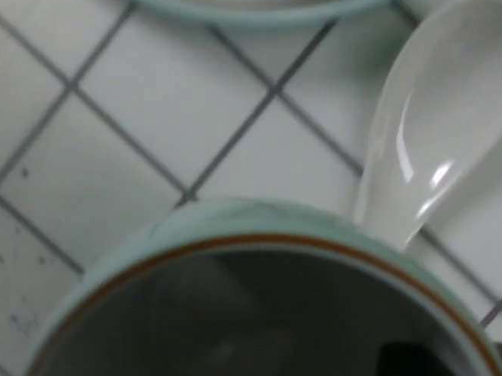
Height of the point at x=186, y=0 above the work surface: 21 mm
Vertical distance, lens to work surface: 216 mm
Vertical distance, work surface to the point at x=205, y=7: 22 mm
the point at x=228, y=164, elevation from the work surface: 0 mm
